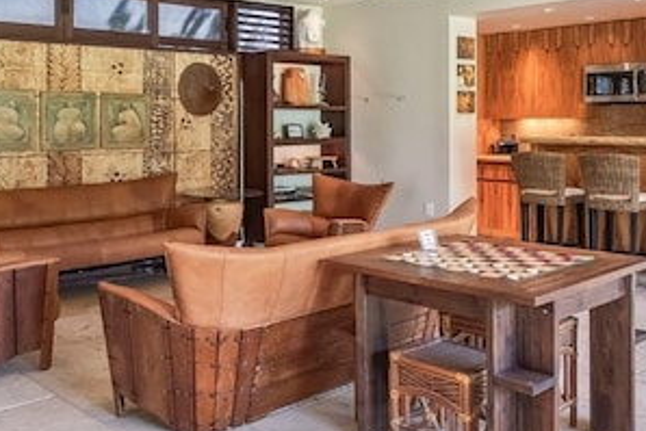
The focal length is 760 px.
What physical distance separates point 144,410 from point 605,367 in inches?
82.9

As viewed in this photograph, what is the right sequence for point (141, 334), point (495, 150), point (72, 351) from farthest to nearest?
point (495, 150), point (72, 351), point (141, 334)

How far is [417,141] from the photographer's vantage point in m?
7.94

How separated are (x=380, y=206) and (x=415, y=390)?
3.34 metres

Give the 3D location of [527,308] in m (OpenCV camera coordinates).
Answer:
(0.78, 0.35, 2.97)

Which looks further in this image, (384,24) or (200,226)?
(384,24)

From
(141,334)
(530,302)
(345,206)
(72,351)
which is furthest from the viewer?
(345,206)

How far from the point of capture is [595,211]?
655 cm

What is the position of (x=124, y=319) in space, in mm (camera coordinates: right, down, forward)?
(-913, 472, 3524)

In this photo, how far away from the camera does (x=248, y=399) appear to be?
347cm

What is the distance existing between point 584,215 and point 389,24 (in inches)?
114

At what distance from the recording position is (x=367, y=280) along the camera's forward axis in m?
3.29

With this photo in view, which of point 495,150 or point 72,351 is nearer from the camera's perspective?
point 72,351

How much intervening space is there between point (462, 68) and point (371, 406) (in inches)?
198

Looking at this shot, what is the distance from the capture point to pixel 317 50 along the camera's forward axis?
26.8 ft

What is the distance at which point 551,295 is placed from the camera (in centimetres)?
277

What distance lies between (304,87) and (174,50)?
1.47 metres

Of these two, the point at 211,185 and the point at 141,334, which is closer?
the point at 141,334

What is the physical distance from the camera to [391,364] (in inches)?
128

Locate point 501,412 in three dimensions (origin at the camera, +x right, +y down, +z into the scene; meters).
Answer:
(0.66, 0.72, 2.90)

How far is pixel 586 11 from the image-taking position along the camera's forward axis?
7526 mm

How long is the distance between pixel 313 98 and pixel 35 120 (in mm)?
3006

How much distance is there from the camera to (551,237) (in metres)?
6.97
